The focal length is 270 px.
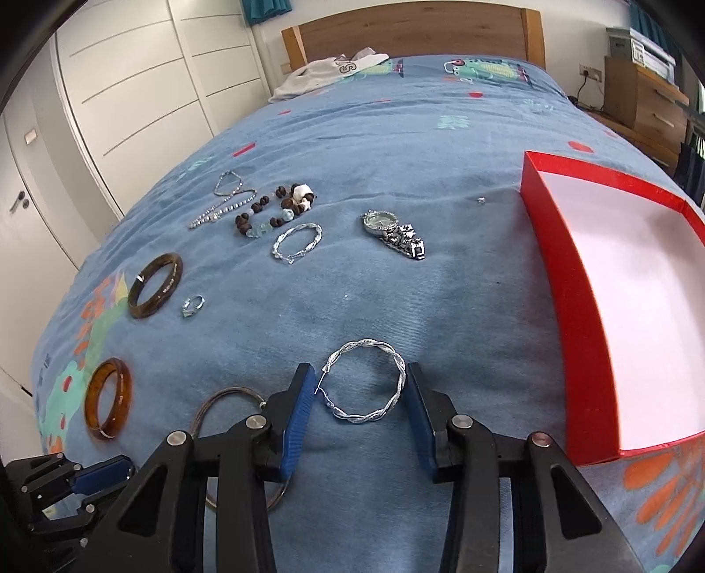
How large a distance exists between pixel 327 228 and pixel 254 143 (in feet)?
1.209

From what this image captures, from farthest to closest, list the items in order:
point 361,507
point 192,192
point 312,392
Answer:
1. point 192,192
2. point 312,392
3. point 361,507

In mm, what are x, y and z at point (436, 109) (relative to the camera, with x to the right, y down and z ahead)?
(141, -350, 391)

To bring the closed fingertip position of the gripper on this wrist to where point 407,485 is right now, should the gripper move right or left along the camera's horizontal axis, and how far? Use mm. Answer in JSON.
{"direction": "right", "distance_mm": 17}

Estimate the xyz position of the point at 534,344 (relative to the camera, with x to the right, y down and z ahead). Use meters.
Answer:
(0.079, 0.020, 0.102)

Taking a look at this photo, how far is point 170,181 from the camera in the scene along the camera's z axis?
0.485 meters

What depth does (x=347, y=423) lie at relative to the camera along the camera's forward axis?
10.5 cm

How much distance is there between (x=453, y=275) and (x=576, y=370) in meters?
0.080

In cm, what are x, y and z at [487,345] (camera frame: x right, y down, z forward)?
(5.6, 2.0, 10.9)

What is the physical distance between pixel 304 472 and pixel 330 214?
0.174 metres

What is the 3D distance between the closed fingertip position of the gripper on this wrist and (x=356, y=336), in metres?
0.019

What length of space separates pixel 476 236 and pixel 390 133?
0.780 ft

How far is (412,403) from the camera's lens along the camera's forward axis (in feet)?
0.310

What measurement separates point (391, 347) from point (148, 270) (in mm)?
262

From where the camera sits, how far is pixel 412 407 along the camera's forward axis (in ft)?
0.310

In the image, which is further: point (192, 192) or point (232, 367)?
point (192, 192)

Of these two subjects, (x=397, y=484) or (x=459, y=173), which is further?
(x=459, y=173)

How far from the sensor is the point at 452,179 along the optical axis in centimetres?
20.2

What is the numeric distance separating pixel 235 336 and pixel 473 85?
3.154ft

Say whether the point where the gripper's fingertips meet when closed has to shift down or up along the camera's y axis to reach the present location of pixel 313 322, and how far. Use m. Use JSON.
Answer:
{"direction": "up", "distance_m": 0.025}

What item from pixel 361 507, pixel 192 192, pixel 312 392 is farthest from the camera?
pixel 192 192

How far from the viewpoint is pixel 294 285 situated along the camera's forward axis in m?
0.161

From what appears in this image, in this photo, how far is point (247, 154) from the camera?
14.24 inches

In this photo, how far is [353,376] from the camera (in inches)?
4.61

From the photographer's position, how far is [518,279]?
0.125 meters

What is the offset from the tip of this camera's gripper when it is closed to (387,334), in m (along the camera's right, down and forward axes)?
(0.012, -0.021, -0.004)

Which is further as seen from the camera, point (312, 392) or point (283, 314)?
point (283, 314)
